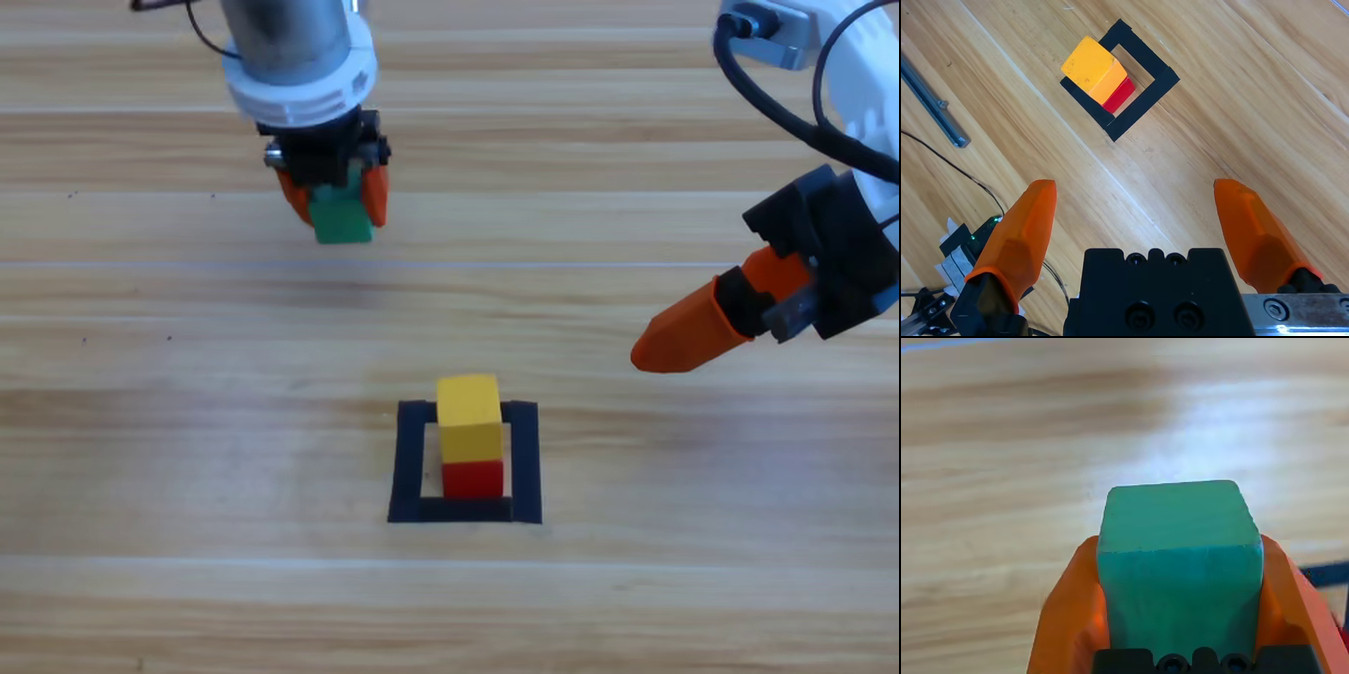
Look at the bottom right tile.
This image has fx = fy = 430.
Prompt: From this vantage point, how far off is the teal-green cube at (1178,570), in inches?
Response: 4.2 in

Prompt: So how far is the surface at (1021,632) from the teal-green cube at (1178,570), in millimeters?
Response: 204 mm

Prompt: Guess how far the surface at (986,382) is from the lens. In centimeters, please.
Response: 22.1 cm

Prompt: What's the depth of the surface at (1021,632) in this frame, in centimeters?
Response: 28.2 cm

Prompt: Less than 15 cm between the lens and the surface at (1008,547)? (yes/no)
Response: no

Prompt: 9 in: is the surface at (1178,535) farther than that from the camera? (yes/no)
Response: no

